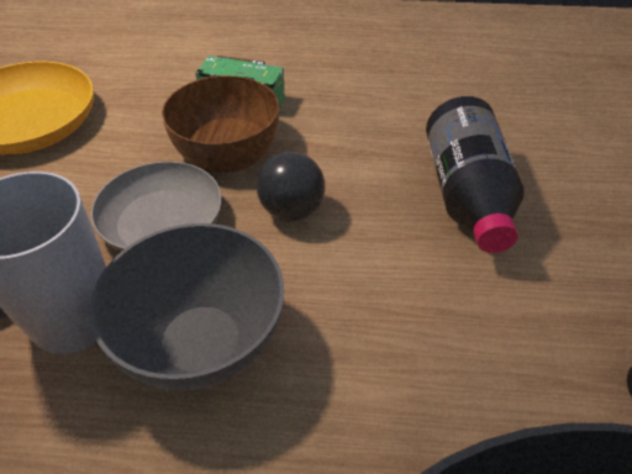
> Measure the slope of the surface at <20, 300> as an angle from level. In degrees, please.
88
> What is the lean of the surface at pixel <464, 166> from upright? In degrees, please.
54
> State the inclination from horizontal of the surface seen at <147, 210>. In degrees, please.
0
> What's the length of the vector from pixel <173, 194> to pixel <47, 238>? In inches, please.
5
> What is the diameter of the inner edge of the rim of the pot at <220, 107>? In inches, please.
4
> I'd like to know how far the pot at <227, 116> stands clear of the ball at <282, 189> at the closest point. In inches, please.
1
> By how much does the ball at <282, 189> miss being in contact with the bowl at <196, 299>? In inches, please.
2
